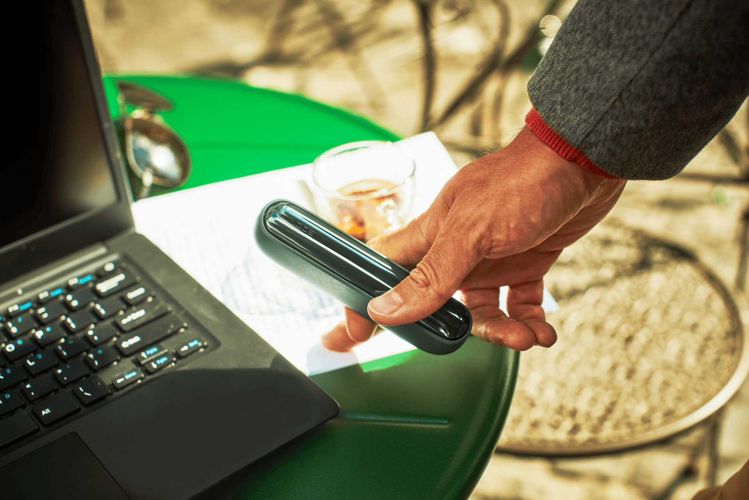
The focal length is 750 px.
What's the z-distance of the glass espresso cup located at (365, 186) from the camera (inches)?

20.2 in

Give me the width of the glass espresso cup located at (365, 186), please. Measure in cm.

6.6 cm

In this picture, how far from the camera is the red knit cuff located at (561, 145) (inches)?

15.3 in

